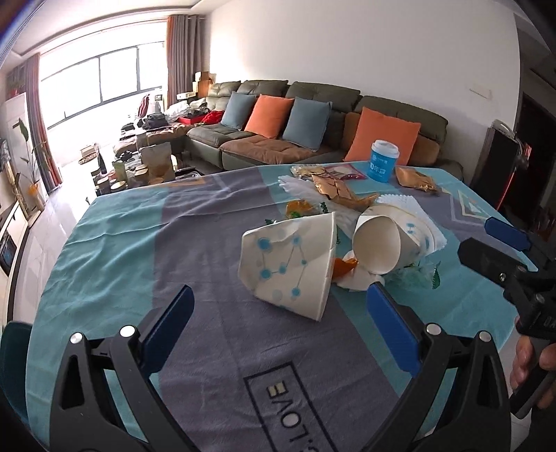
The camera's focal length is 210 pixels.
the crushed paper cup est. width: 3.0 inches.
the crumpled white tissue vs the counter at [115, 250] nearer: The crumpled white tissue.
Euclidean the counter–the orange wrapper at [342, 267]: 10.5 inches.
